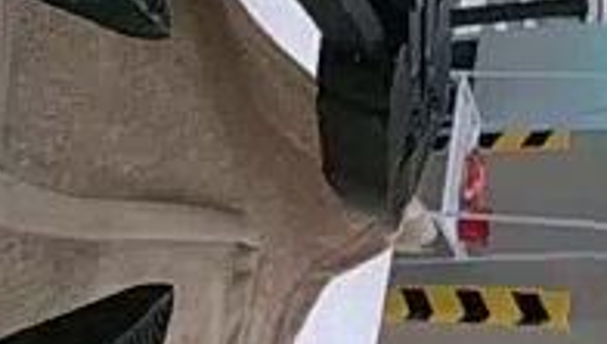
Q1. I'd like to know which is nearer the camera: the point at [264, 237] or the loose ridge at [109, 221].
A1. loose ridge at [109, 221]

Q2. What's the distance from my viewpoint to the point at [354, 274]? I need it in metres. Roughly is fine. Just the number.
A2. 0.51

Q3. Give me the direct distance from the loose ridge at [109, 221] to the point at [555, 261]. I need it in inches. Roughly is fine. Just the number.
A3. 79

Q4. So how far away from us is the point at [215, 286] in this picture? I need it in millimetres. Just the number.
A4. 326

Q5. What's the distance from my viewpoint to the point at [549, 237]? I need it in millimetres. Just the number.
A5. 2105

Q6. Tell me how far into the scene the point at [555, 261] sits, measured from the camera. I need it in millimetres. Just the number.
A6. 2055

